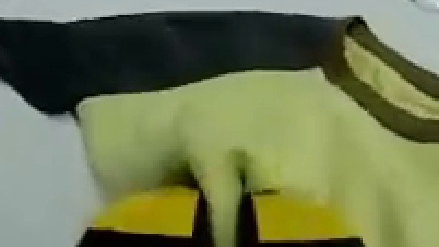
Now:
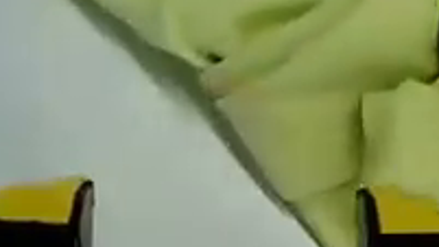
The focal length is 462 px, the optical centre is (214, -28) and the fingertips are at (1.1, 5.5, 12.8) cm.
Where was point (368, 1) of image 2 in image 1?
[351, 117]
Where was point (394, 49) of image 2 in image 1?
[377, 159]
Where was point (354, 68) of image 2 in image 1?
[348, 178]
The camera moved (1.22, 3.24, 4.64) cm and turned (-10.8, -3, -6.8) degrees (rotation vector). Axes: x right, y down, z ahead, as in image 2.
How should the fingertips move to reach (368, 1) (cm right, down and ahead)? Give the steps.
In image 1: (351, 117)
Lens distortion: too large to triangulate
Depth by eye ≈ 17.7 cm
Right of the camera ≈ 6.1 cm
Down from the camera ≈ 1.1 cm
From the fingertips = (right, down, depth) − fingertips = (6.1, 1.1, 17.7) − (1.1, 5.5, 12.8) = (5.0, -4.4, 4.9) cm
Would the fingertips close on that exact spot? no
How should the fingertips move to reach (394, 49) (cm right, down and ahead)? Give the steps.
In image 1: (377, 159)
Lens distortion: too large to triangulate
Depth by eye ≈ 17.3 cm
Right of the camera ≈ 7.2 cm
Down from the camera ≈ 3.1 cm
From the fingertips = (right, down, depth) − fingertips = (7.2, 3.1, 17.3) − (1.1, 5.5, 12.8) = (6.1, -2.4, 4.5) cm
Would the fingertips close on that exact spot? no
